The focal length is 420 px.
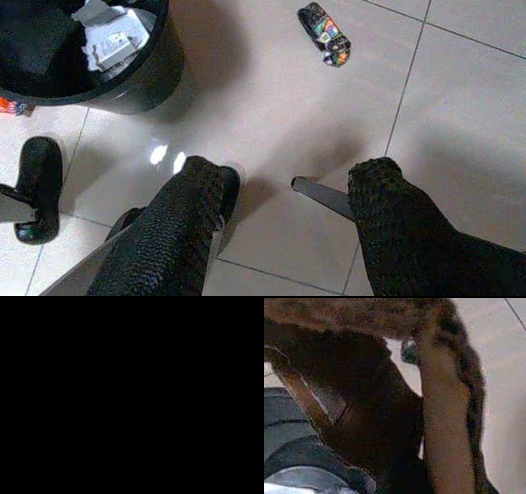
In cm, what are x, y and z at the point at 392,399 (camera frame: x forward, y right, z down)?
(10.6, -0.1, 0.1)

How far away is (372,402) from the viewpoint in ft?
0.343

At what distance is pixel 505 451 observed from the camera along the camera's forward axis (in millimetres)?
672

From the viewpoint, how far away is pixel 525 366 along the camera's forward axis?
0.730 meters

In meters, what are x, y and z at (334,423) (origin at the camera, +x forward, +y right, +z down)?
(0.108, -0.016, 0.007)

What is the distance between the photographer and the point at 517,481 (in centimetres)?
65.5

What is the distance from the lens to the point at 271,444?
1.741 feet

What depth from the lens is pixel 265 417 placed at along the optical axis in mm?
451

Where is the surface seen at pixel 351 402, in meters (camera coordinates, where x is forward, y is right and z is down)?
(0.104, -0.011, 0.002)

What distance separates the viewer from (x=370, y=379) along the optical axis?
103 millimetres

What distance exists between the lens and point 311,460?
1.948ft

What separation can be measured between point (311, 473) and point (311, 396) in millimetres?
516

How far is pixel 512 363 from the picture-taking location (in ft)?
2.396
